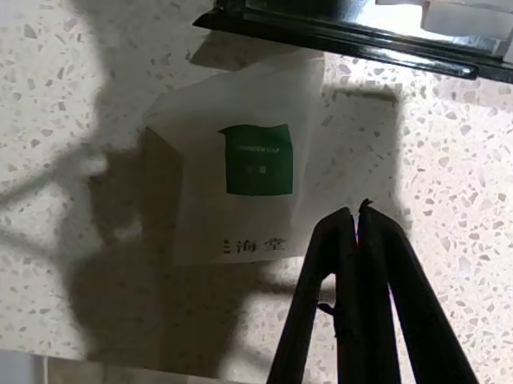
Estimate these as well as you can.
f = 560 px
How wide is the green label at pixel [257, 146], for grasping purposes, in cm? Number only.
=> 2.6
